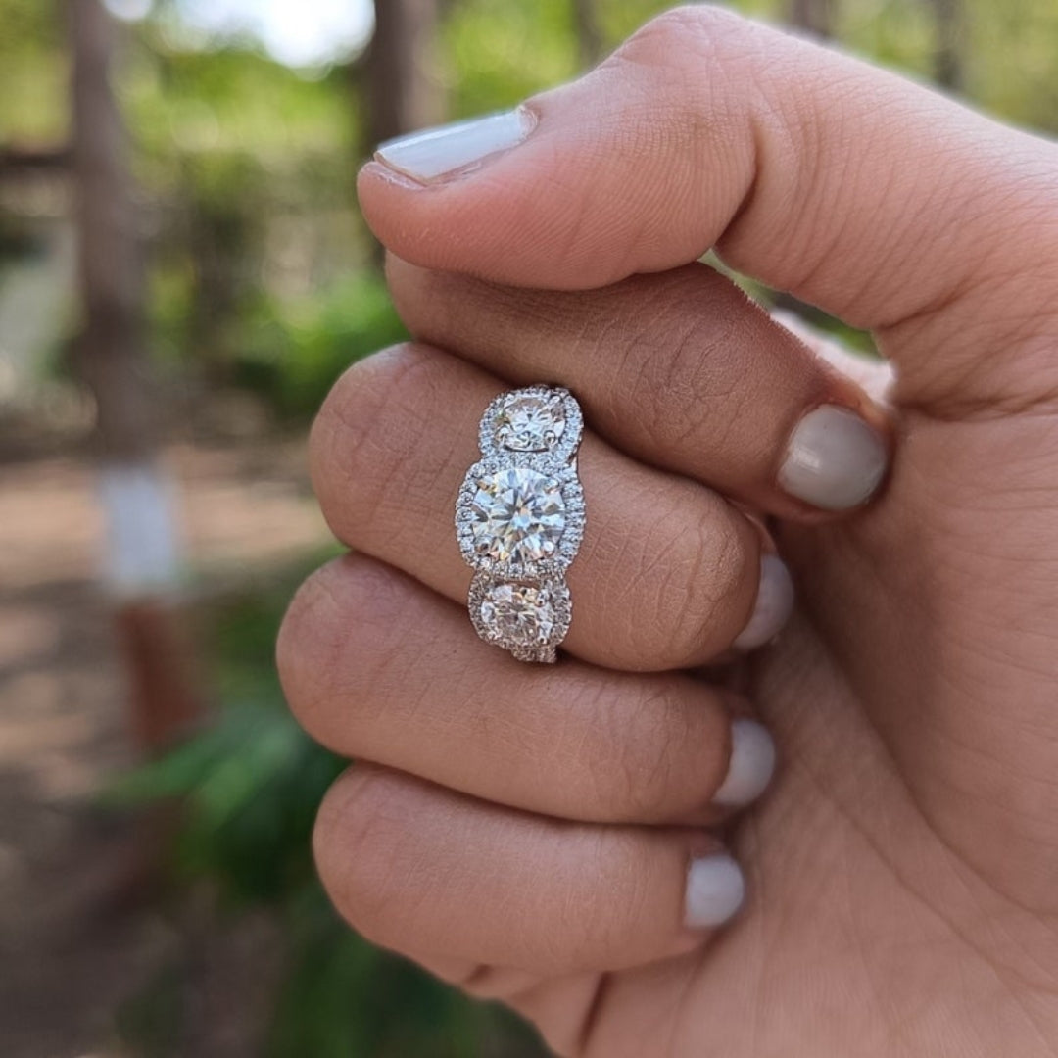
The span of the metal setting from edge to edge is 0.9 centimetres.
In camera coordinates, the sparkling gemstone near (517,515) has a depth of 12.9 centimetres.
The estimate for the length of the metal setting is 2.0 centimetres.
